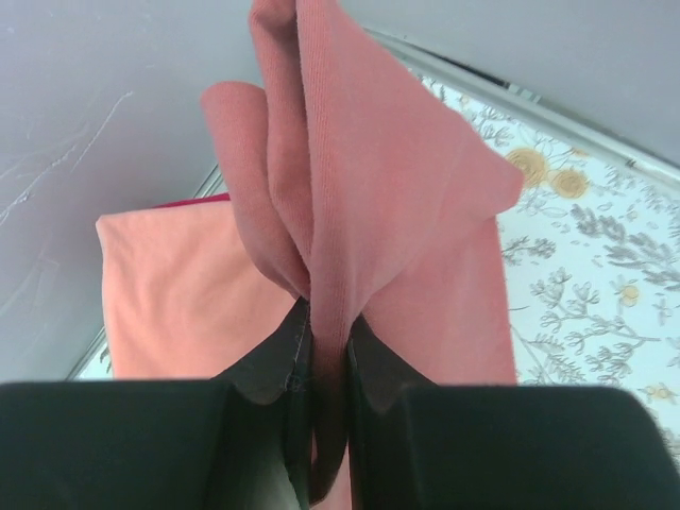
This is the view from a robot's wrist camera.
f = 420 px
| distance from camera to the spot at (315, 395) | 11 cm |
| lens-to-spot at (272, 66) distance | 13 cm |
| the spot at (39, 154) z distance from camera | 30 cm |
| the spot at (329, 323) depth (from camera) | 11 cm |
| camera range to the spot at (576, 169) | 37 cm |
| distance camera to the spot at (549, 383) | 33 cm |
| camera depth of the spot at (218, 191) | 45 cm |
